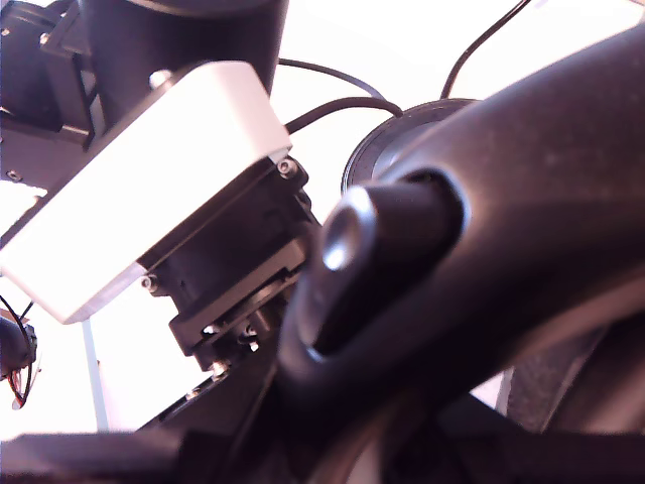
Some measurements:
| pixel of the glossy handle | (x=504, y=202) |
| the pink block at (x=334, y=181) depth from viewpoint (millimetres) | can't see any pink block |
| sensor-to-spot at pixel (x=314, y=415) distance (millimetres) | 87 |
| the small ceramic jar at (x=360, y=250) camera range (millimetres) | can't see any small ceramic jar |
